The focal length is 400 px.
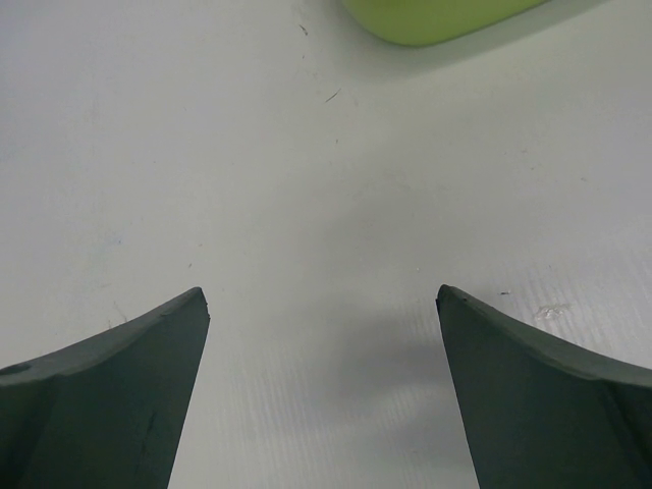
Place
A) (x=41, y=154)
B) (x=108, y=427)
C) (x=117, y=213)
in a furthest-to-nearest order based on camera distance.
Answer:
(x=41, y=154) → (x=117, y=213) → (x=108, y=427)

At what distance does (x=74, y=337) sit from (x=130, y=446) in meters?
0.28

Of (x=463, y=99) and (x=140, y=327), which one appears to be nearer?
(x=140, y=327)

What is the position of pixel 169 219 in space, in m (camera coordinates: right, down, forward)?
(-0.129, -0.022, 0.324)

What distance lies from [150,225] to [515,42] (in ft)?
0.99

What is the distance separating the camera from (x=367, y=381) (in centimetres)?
24.2

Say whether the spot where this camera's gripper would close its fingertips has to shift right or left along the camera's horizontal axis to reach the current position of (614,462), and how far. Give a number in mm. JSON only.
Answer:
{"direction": "right", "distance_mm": 47}

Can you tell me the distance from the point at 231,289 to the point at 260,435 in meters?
0.10

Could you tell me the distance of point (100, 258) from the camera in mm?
338

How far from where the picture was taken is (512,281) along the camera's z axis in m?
0.22

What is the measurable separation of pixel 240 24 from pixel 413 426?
13.97 inches

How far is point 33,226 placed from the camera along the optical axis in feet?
1.24

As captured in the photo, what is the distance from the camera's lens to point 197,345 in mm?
137

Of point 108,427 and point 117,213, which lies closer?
point 108,427

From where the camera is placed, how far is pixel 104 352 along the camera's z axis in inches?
3.36

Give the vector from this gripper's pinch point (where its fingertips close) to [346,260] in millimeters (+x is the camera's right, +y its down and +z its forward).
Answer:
(15, -8, 115)

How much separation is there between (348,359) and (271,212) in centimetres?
12.0

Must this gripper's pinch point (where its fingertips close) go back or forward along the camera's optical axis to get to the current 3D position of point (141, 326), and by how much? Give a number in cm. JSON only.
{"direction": "back", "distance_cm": 4.6}

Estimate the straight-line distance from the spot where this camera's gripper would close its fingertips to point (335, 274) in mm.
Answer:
116

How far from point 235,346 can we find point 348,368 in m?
0.08

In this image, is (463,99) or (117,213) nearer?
(463,99)

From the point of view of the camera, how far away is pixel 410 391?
0.23 meters

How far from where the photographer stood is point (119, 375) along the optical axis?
3.39 inches

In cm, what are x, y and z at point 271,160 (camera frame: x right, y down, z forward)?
(-4.3, -6.6, 30.7)

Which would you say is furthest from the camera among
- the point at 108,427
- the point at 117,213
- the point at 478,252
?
the point at 117,213

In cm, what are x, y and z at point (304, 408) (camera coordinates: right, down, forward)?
(-1.4, 10.3, 25.0)

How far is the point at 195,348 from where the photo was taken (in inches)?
5.31
